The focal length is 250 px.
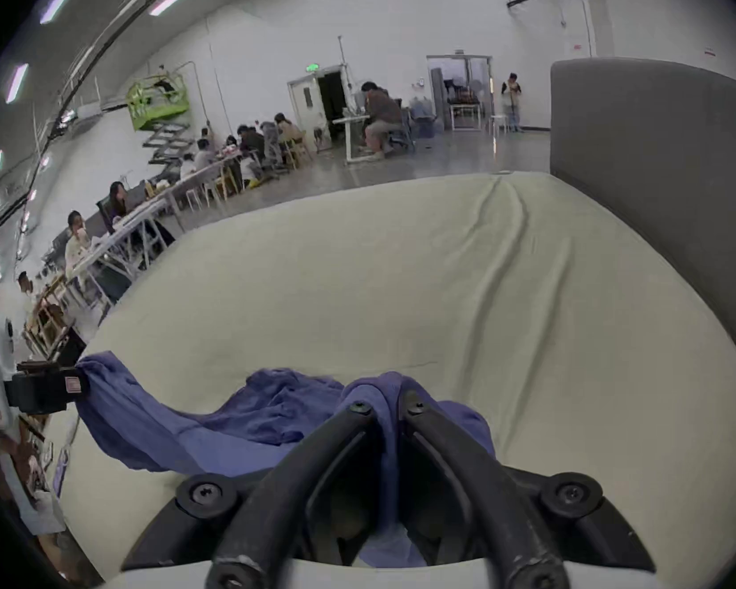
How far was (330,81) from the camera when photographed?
4684 mm

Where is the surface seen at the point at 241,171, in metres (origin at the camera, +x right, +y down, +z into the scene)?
(-2.407, -2.247, 3.987)

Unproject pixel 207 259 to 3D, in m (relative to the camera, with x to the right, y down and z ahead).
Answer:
(-0.584, -0.120, 0.797)

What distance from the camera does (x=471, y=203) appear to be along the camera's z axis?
687mm

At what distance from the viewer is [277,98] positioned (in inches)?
193.13

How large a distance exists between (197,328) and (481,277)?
63.3 centimetres

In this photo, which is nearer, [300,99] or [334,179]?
[334,179]

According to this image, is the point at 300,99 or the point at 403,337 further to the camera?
the point at 300,99

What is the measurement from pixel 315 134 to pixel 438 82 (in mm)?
3374

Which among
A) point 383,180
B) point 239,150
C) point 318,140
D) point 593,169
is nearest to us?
point 593,169

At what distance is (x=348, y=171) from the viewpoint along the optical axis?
3.373m

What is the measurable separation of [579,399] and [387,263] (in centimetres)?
43.4

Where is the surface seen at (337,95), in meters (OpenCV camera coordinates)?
(-0.852, -4.895, 4.952)

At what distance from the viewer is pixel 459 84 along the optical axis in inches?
177.88

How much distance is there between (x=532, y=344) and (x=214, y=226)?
1358mm

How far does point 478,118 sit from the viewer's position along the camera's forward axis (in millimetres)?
5046

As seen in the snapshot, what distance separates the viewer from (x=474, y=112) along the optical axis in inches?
194.78

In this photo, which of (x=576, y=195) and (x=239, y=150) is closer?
(x=576, y=195)

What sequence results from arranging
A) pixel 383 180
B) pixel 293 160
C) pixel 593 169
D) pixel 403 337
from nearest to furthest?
pixel 403 337
pixel 593 169
pixel 383 180
pixel 293 160

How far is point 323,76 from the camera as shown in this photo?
4.581 meters

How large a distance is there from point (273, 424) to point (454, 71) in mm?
7253

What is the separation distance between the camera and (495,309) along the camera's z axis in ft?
1.238

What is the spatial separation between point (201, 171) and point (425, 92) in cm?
558.1
